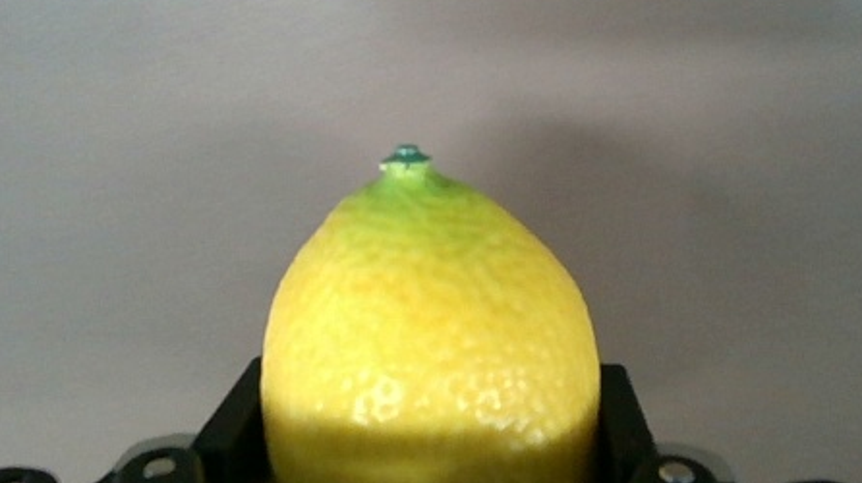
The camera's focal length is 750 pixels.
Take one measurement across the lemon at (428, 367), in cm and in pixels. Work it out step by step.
True size ≈ 5.6 cm
Opposite edges: (263, 367), (598, 367)
Size in the image = 598 - 263 = 335 px
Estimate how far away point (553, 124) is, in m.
0.21
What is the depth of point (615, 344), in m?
0.23
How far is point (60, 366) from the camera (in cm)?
23.1
